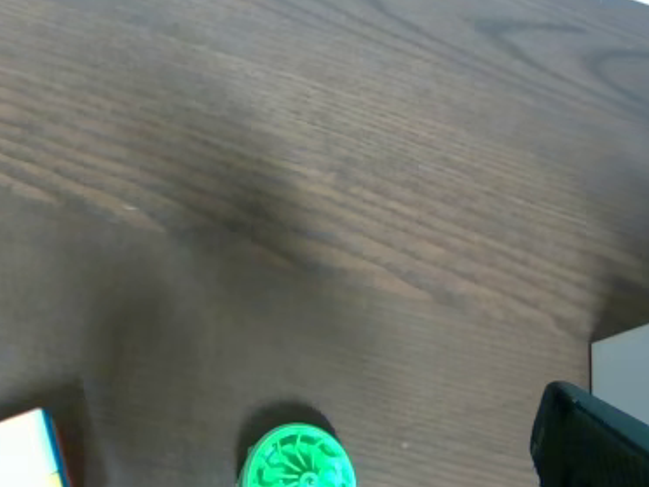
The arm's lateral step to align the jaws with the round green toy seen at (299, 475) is 0.8 inches right.
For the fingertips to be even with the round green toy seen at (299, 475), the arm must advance 4.1 inches.
